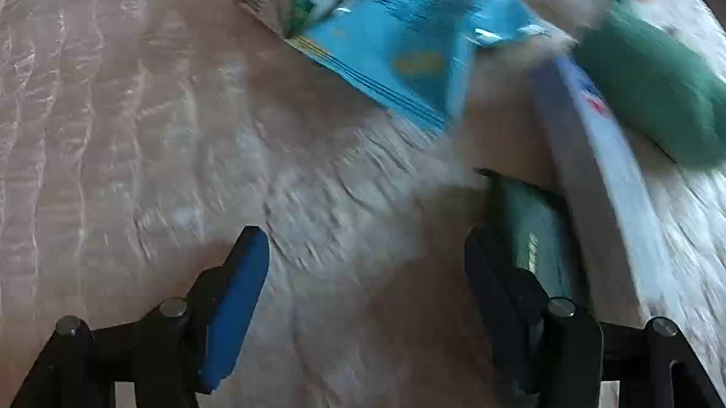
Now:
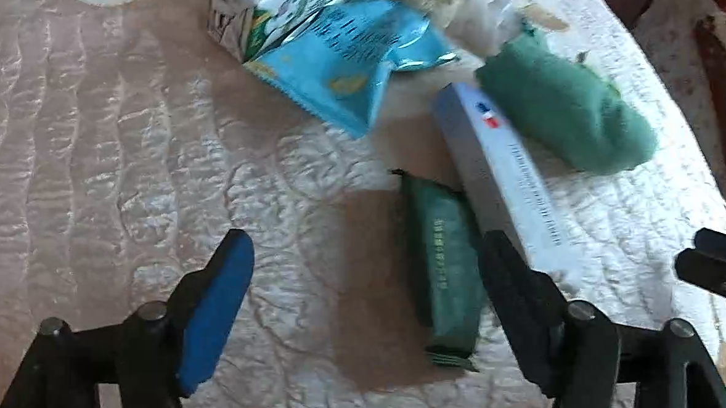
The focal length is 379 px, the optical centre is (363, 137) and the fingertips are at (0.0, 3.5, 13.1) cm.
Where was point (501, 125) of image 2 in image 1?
[603, 110]
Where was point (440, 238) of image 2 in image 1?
[533, 257]
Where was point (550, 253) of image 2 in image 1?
[650, 265]
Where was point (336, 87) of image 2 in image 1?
[403, 66]
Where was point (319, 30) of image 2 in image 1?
out of view
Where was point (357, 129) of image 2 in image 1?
[431, 118]
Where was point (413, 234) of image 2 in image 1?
[507, 259]
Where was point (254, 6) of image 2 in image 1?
out of view
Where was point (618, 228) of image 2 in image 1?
[716, 233]
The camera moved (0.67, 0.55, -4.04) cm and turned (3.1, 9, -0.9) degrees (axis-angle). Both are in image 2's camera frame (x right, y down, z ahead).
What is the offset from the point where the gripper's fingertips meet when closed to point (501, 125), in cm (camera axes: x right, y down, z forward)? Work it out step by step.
Match in image 1: (603, 110)
Lens distortion: too large to triangulate
Estimated depth ≈ 20.0 cm
Right of the camera ≈ 7.6 cm
Down from the camera ≈ -0.7 cm
From the fingertips = (right, down, depth) − fingertips = (7.6, -0.7, 20.0) − (0.0, 3.5, 13.1) = (7.6, -4.2, 6.9) cm
Is that point where the fingertips would close? no
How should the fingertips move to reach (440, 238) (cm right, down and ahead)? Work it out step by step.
Match in image 1: (533, 257)
Lens distortion: too large to triangulate
Estimated depth ≈ 15.7 cm
Right of the camera ≈ 3.3 cm
Down from the camera ≈ 4.3 cm
From the fingertips = (right, down, depth) − fingertips = (3.3, 4.3, 15.7) − (0.0, 3.5, 13.1) = (3.3, 0.8, 2.6) cm
Is that point where the fingertips would close? no
